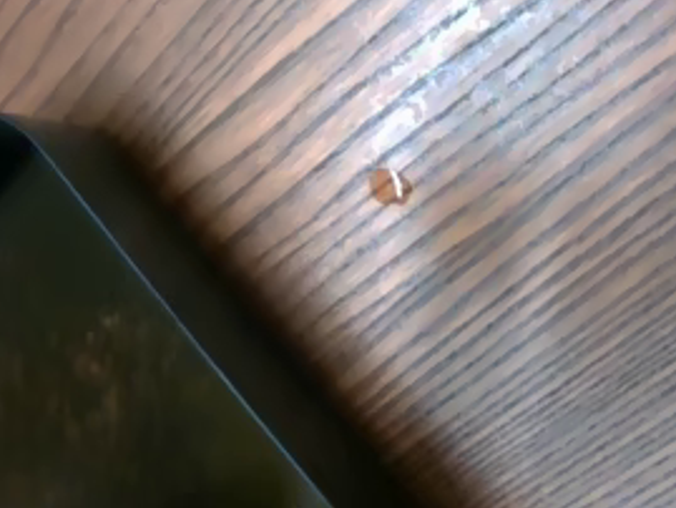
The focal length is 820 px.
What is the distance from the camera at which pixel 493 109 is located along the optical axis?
20.1cm

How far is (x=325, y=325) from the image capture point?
0.23 metres

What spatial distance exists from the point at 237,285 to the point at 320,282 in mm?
25

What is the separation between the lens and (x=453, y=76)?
20.3cm

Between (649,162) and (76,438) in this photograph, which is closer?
(649,162)

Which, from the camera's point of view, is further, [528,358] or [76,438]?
[76,438]

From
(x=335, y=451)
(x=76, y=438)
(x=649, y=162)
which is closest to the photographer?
(x=649, y=162)

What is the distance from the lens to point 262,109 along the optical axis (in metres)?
0.22

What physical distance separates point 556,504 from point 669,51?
0.395ft

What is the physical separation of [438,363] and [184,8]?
0.389 feet

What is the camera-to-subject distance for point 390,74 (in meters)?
0.21

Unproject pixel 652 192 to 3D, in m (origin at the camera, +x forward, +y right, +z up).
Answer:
(0.194, 0.076, 0.015)

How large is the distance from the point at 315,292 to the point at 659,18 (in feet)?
0.37

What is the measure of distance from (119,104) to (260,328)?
0.08 m

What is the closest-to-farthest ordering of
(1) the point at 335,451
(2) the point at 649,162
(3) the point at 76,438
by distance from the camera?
1. (2) the point at 649,162
2. (1) the point at 335,451
3. (3) the point at 76,438

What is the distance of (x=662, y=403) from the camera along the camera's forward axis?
204 millimetres

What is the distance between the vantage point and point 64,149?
212mm

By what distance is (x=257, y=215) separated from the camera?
22.9cm

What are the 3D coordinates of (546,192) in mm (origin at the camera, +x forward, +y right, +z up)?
(202, 52, 16)

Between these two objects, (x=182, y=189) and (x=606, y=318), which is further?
(x=182, y=189)

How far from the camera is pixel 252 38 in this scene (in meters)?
0.22

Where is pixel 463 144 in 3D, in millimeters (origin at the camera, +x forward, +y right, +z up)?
(205, 32, 28)

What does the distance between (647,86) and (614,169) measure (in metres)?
0.02
